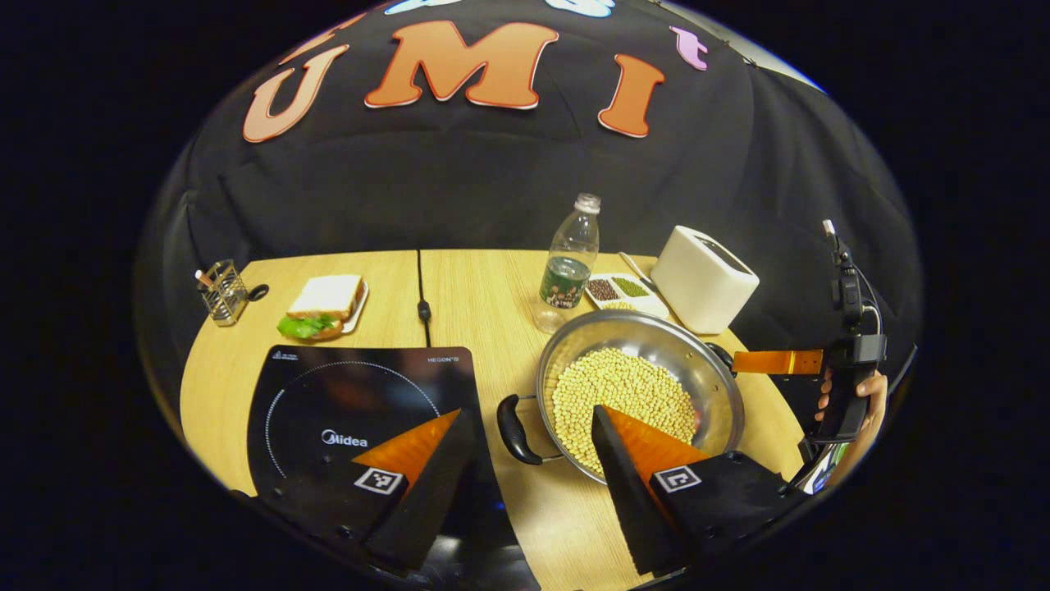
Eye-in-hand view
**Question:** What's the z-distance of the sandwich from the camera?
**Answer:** 31.1 cm.

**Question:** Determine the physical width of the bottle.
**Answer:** 5.4 cm.

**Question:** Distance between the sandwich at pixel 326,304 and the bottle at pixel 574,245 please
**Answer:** 36.8 cm.

